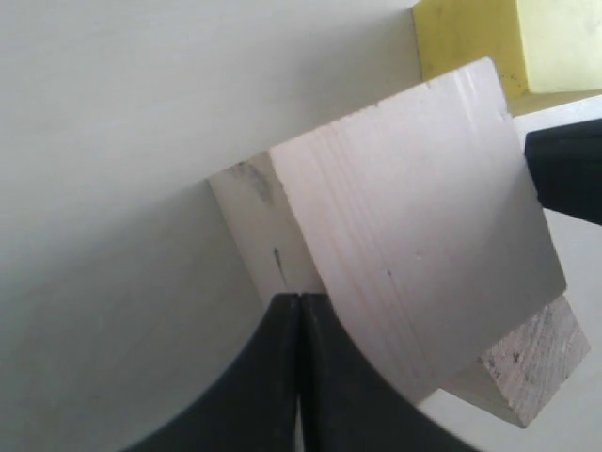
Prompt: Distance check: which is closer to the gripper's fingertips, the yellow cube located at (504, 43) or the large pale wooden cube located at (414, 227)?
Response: The large pale wooden cube

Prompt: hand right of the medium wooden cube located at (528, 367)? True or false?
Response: False

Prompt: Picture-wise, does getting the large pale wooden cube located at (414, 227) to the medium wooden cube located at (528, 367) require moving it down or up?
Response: Down

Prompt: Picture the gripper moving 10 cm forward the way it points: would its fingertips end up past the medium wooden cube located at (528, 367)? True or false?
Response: True

